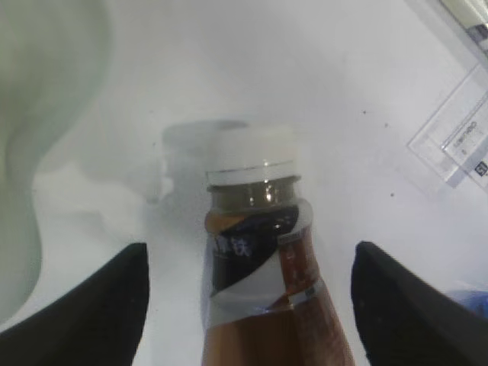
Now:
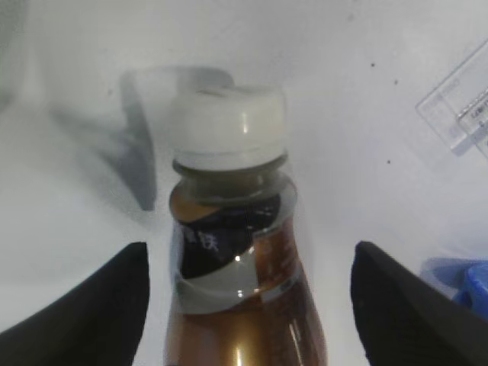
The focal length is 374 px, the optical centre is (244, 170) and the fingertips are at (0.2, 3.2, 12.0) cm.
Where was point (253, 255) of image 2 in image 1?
[279, 258]
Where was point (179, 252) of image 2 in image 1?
[213, 269]
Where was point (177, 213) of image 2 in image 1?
[212, 227]
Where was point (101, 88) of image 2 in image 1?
[147, 140]
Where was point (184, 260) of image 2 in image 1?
[218, 274]
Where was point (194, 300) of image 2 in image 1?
[231, 308]
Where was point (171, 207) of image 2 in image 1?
[206, 225]
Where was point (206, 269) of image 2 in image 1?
[239, 276]
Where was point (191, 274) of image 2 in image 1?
[226, 284]
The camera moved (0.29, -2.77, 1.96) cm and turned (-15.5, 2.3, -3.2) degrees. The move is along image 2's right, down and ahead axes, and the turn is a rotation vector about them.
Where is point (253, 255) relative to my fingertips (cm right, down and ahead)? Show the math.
In image 1: (279, 258)
Lens distortion: small
Corrected for the turn = (279, 258) rotated by (15.5, -2.3, 3.2) degrees = (261, 157)
Disparity in y = 157 - 255 = -98 px
Pixels from centre = 157 - 170 = -13 px
Depth = (focal length * move down - pixels from centre * move ahead) / disparity = (374 * (-2.77) - (-13) * 1.96) / (-98) = (-1035.98 - (-25.48)) / (-98) = -1010.5 / (-98) = 10.3 cm
Right of the camera = (x - centre x) * depth / focal length = (253 - 244) * 10.3 / 374 = 0.2 cm
Down from the camera = (y - centre y) * depth / focal length = (255 - 170) * 10.3 / 374 = 2.3 cm
From the fingertips = (right, down, depth) - fingertips = (0.2, 2.3, 10.3) - (0.2, 3.2, 12.0) = (0.0, -0.9, -1.7) cm
Between the fingers? maybe
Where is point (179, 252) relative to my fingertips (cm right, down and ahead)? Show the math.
In image 1: (213, 269)
Lens distortion: small
Corrected for the turn = (213, 269) rotated by (15.5, -2.3, 3.2) degrees = (196, 164)
Disparity in y = 164 - 252 = -88 px
Pixels from centre = 164 - 170 = -6 px
Depth = (focal length * move down - pixels from centre * move ahead) / disparity = (374 * (-2.77) - (-6) * 1.96) / (-88) = (-1035.98 - (-11.76)) / (-88) = -1024.22 / (-88) = 11.6 cm
Right of the camera = (x - centre x) * depth / focal length = (179 - 244) * 11.6 / 374 = -2.0 cm
Down from the camera = (y - centre y) * depth / focal length = (252 - 170) * 11.6 / 374 = 2.5 cm
From the fingertips = (right, down, depth) - fingertips = (-2.0, 2.5, 11.6) - (0.2, 3.2, 12.0) = (-2.2, -0.7, -0.4) cm
Between the fingers? maybe
